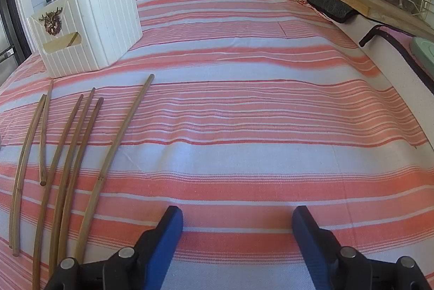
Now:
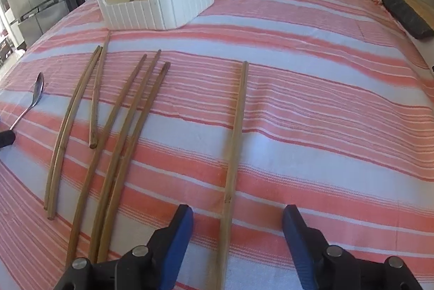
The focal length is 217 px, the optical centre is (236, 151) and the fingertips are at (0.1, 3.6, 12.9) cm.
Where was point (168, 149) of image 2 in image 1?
[104, 174]
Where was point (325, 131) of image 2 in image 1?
[248, 126]
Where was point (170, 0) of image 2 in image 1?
[99, 41]
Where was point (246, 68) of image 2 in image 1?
[170, 88]
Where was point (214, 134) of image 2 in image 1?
[143, 151]
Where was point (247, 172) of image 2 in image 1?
[174, 179]
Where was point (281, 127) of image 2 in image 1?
[203, 133]
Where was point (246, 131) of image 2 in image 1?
[170, 143]
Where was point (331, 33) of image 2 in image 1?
[252, 38]
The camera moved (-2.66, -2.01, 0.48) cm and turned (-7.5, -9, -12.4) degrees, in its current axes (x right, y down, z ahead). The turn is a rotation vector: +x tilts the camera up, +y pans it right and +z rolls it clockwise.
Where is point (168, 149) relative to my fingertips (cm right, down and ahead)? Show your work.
Same point in image 1: (104, 174)
Lens distortion: significant, but it mostly cancels in the depth
Without the rotation = (104, 174) rotated by (7.5, 9, 12.4) degrees = (148, 122)
Shift in y = 122 - 149 = -27 px
Pixels from centre = 122 - 151 = -29 px
Depth = (focal length · move down - pixels from centre · move ahead) / shift = (217 · (-2.01) - (-29) · 0.48) / (-27) = (-436.17 - (-13.92)) / (-27) = -422.25 / (-27) = 15.6 cm
Right of the camera ≈ -5.1 cm
Down from the camera ≈ -0.2 cm
From the fingertips = (right, down, depth) - fingertips = (-5.1, -0.2, 15.6) - (0.1, 3.6, 12.9) = (-5.2, -3.8, 2.7) cm
Between the fingers? no
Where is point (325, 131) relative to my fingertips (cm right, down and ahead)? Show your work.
Same point in image 1: (248, 126)
Lens distortion: too large to triangulate
Estimated depth ≈ 15.3 cm
Right of the camera ≈ 6.7 cm
Down from the camera ≈ -1.5 cm
From the fingertips = (right, down, depth) - fingertips = (6.7, -1.5, 15.3) - (0.1, 3.6, 12.9) = (6.6, -5.1, 2.4) cm
Between the fingers? no
